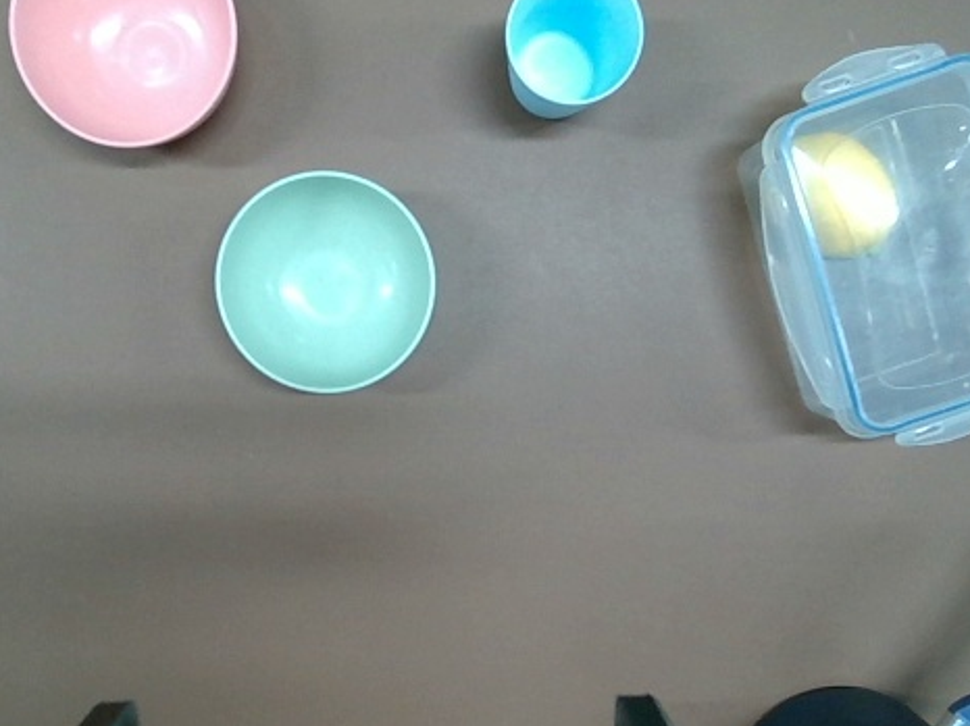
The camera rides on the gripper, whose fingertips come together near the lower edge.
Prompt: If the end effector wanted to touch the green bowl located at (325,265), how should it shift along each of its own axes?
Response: 5.8 cm to the left, 11.6 cm up and 39.2 cm forward

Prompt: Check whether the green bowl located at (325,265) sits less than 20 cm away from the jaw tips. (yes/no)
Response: no

